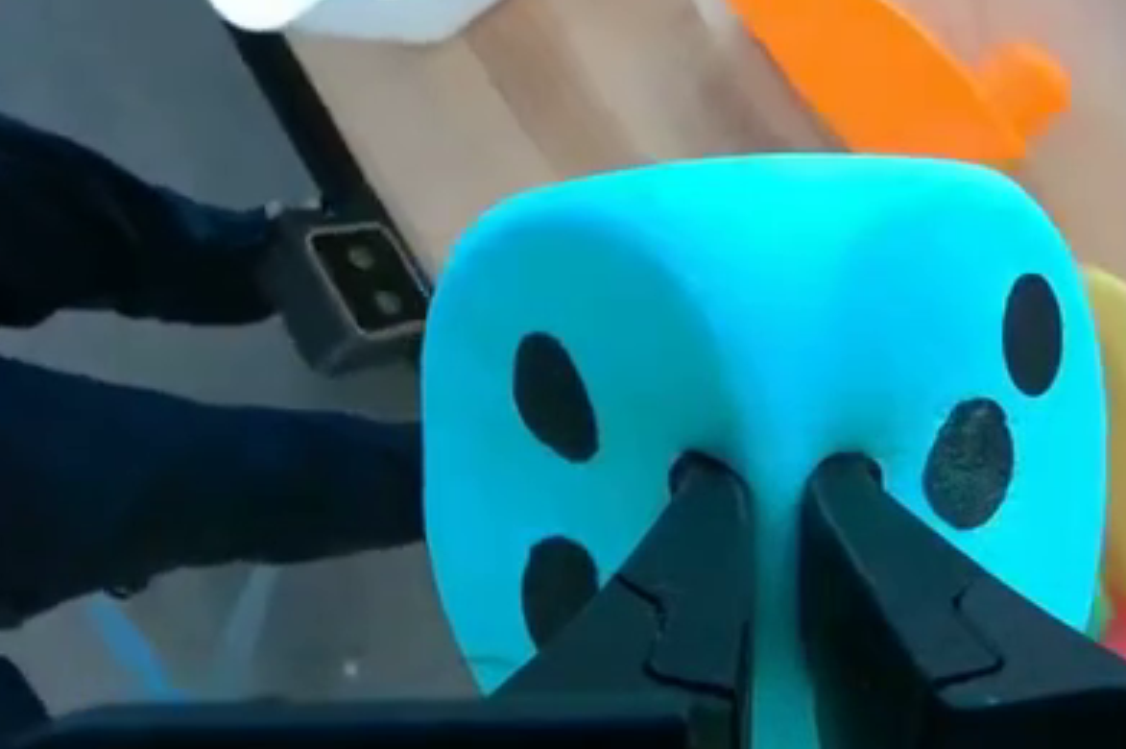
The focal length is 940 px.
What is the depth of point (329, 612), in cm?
141.7
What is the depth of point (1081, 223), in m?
0.286
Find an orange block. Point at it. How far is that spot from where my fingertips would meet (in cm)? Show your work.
Where the fingertips would meet: pixel (790, 514), depth ≈ 10.9 cm
Orange block: pixel (885, 84), depth ≈ 26.8 cm
Ahead = object depth − fingertip depth = 26.8 − 10.9 = 15.9 cm
Right of the fingertips ≈ 4.3 cm
Down from the fingertips ≈ -9.6 cm
Distance = √(ahead² + right² + down²) = √(15.9² + 4.3² + (-9.6)²) = 19.1 cm
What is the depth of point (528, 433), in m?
0.129
